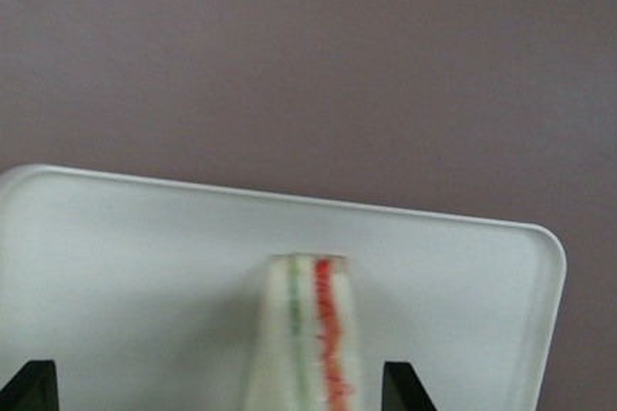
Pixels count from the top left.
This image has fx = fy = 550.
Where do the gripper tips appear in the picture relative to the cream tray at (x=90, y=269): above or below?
In the picture, the gripper tips are below the cream tray at (x=90, y=269).
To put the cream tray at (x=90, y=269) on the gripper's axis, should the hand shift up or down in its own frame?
For pointing at the cream tray at (x=90, y=269), the required vertical shift in the tool frame is down.
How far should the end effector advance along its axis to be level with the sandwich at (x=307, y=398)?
Approx. 13.5 centimetres.
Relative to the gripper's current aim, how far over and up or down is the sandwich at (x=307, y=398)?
It needs 3.7 centimetres to the right and 8.9 centimetres down.
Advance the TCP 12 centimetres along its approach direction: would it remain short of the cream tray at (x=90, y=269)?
yes
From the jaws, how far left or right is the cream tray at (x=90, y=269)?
I'd say 9.1 centimetres to the left.
